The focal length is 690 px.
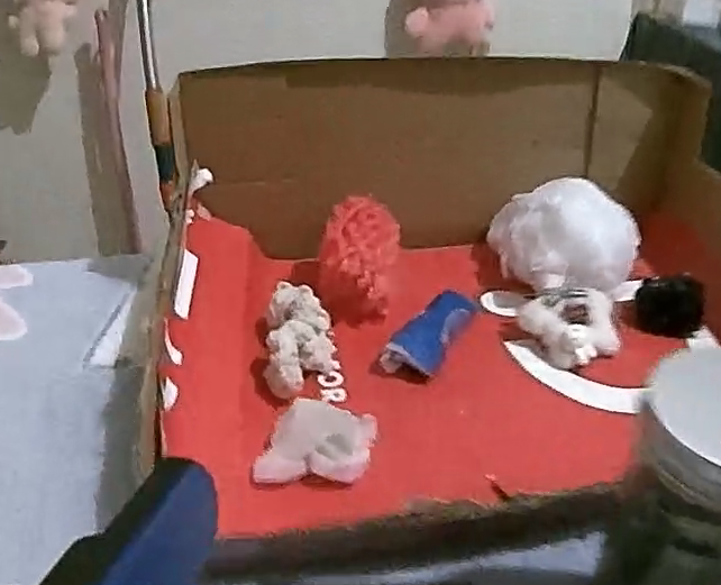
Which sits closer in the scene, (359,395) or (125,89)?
(359,395)

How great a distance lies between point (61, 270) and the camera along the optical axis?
0.470 m

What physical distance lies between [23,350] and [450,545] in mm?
282

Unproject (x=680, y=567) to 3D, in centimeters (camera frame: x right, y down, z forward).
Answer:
(8.9, 8.2, 17.3)

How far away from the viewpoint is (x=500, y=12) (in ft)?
4.112

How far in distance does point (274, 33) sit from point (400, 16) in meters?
0.240

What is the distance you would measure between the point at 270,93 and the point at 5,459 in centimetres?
26.5

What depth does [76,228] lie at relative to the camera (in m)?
1.356

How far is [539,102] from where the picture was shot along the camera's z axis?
0.441 m

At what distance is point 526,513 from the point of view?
25.4cm

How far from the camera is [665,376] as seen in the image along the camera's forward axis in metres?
0.181

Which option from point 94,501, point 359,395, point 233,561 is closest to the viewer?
point 233,561

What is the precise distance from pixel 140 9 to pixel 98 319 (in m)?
0.843

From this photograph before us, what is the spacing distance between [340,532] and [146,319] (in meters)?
0.227

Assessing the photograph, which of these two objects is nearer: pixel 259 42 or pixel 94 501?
pixel 94 501

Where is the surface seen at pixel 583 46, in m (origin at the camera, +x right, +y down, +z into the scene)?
(0.450, -0.513, 1.312)

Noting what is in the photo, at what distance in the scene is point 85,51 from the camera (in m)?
1.171

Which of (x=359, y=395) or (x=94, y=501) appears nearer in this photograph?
(x=94, y=501)

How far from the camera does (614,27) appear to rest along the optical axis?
4.246 ft

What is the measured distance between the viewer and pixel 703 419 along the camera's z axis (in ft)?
0.543

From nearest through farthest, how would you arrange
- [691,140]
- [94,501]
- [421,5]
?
[94,501], [691,140], [421,5]

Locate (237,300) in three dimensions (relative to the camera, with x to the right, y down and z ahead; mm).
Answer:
(-72, 5, 398)

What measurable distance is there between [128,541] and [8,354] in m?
0.354
